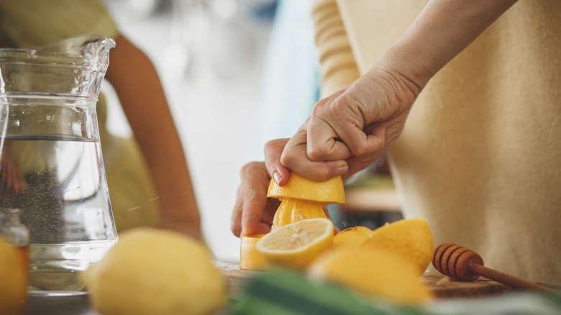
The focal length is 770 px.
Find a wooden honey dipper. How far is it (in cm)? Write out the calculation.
Pixel: (475, 267)
Edges: (435, 254), (560, 292)
Apparent size = √((560 - 435)² + (292 - 254)²) = 131 px
True size ≈ 10.5 cm
Depth = focal length × true size / apparent size = 770 × 10.5 / 131 = 61.7 cm
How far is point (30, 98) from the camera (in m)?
0.564
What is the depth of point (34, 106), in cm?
56.5
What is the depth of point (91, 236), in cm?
56.4
